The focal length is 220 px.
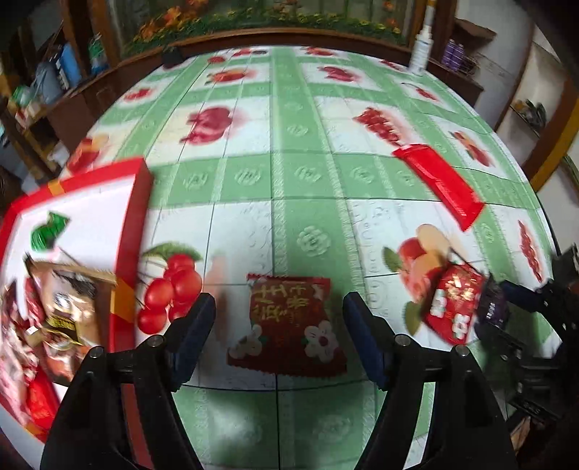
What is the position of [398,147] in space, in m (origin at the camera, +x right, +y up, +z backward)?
(0.138, 0.103, -0.215)

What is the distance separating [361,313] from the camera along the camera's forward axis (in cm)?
9.3

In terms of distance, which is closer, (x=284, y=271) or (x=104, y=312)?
(x=104, y=312)

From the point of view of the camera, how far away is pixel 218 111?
0.821 feet

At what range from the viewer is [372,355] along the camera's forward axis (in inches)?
2.84

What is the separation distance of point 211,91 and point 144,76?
29.6 cm

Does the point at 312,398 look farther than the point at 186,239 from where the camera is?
No

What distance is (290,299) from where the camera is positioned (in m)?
0.14

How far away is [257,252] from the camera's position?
15.2 cm

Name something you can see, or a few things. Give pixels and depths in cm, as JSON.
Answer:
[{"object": "long red packet", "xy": [440, 182], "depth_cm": 17.5}, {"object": "flowered red packet", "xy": [290, 325], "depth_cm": 12.7}, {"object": "red box", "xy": [139, 231], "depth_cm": 15.5}, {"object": "counter", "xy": [290, 173], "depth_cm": 18.9}]

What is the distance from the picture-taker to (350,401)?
10.2 cm

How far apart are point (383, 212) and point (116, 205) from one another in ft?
0.78

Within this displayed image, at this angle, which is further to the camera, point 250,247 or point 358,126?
point 358,126

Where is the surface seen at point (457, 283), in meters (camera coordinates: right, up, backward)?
(0.128, -0.033, -0.119)

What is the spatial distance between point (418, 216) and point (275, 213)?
0.12 meters

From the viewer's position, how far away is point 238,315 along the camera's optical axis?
131mm

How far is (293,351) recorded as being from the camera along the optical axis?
120 mm

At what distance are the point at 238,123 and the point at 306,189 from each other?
127mm
